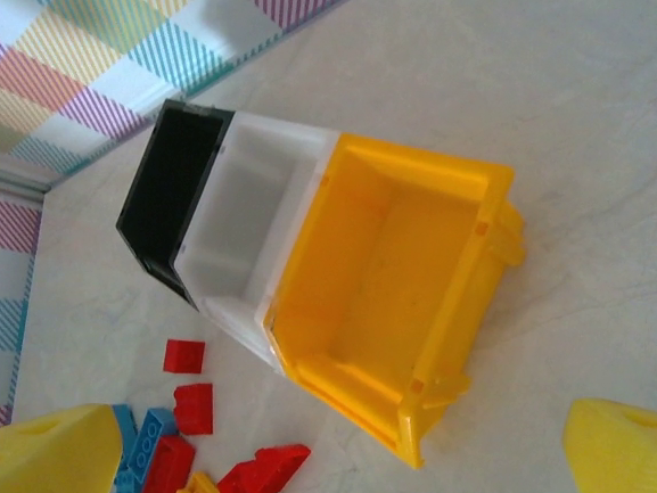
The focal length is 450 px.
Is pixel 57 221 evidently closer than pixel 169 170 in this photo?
No

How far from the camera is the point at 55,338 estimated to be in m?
0.65

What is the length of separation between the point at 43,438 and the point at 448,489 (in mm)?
273

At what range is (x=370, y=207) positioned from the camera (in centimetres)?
33.6

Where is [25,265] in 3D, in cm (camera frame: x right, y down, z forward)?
(-54.7, 3.5, 80.5)

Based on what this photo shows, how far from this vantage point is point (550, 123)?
29.8 cm

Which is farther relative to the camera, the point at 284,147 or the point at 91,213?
the point at 91,213

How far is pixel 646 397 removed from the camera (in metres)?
0.23

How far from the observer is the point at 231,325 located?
376 millimetres

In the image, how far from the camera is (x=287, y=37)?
50.1 cm

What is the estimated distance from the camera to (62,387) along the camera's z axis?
0.61 m

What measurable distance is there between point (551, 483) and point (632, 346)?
0.09 metres

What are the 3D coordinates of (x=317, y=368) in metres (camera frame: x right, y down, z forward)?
(-0.008, 0.087, 0.319)

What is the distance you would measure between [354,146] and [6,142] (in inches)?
26.31

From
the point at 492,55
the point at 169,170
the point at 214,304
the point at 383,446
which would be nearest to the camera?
the point at 383,446

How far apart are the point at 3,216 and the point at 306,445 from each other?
744mm

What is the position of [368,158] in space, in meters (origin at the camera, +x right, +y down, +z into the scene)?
(0.026, -0.057, 0.295)

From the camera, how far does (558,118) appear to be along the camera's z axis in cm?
29.6

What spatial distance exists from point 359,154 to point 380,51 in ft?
0.52

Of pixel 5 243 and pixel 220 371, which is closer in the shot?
pixel 220 371

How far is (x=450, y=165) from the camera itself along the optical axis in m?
0.25

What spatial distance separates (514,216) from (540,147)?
0.06 metres

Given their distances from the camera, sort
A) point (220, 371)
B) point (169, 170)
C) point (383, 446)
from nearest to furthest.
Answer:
point (383, 446) < point (220, 371) < point (169, 170)
